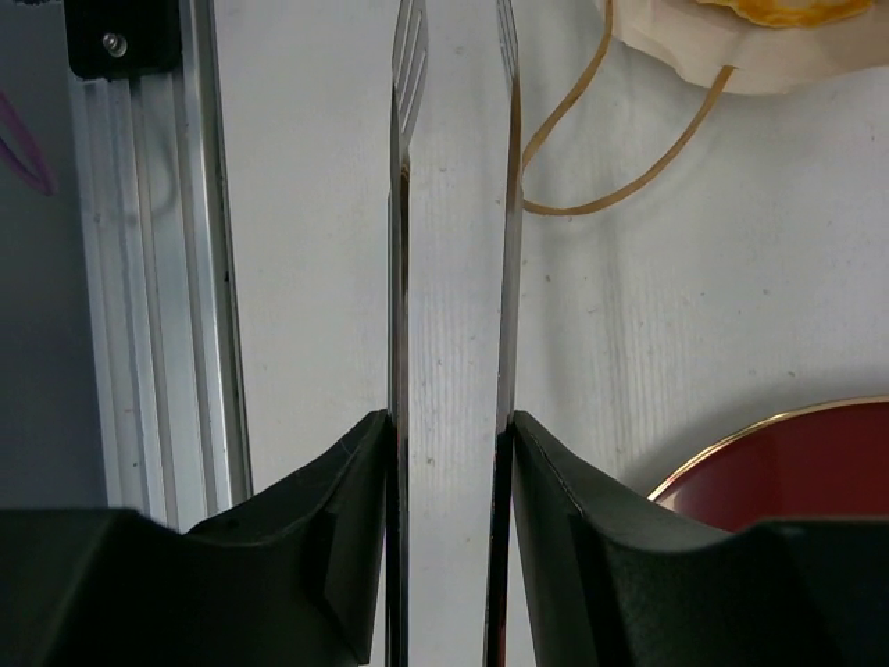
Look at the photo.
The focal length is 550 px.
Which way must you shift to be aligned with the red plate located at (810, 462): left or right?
Right.
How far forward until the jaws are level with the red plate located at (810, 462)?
4.6 centimetres.
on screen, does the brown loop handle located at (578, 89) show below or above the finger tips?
Above.
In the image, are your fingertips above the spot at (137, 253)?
No.
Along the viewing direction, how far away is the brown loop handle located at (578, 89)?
28.7 centimetres.
